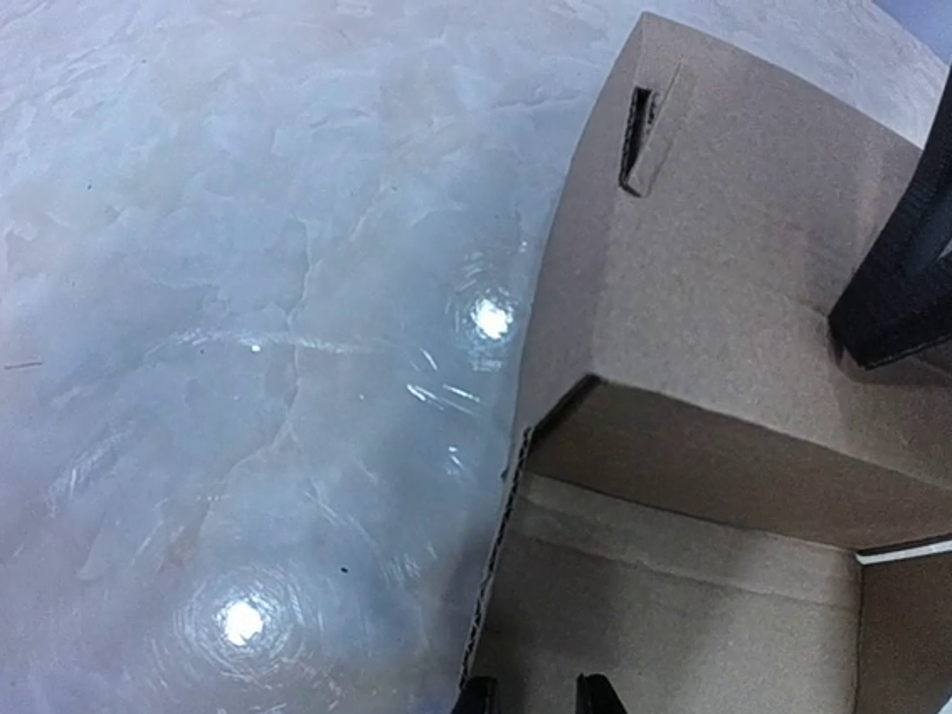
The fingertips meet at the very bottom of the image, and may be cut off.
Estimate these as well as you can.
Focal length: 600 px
Question: Check whether the box at [705, 466] lies right of the TCP.
Answer: yes

Question: What's the approach distance from the fingertips to the box at [705, 466] in metres?
Answer: 0.027

